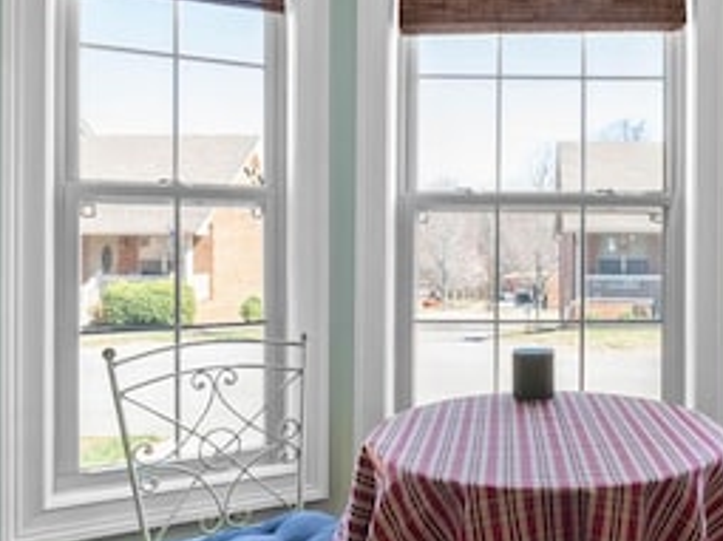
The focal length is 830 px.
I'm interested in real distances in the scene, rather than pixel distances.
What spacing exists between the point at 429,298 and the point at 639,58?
107 centimetres

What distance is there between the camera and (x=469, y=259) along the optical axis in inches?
110

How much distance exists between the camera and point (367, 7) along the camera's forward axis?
270cm

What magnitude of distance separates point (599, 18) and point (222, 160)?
1.29 m

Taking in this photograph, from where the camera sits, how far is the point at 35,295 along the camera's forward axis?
2.53 m

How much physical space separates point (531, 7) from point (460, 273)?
0.92 meters

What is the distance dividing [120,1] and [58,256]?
0.77 m

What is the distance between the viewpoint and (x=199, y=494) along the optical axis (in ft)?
8.83

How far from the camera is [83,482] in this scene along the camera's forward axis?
2645 mm

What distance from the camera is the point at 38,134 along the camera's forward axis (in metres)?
2.51

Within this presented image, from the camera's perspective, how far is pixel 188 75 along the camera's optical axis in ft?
8.87

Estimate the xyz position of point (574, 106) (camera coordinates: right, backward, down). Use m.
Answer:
(0.72, -2.68, -0.56)

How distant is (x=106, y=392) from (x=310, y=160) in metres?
0.92

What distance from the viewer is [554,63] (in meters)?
2.68

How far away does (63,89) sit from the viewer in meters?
2.59

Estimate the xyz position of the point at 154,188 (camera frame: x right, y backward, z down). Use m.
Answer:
(-0.60, -2.69, -0.26)

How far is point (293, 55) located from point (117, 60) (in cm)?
51

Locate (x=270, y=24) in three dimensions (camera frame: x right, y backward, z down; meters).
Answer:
(-0.27, -2.76, -0.80)
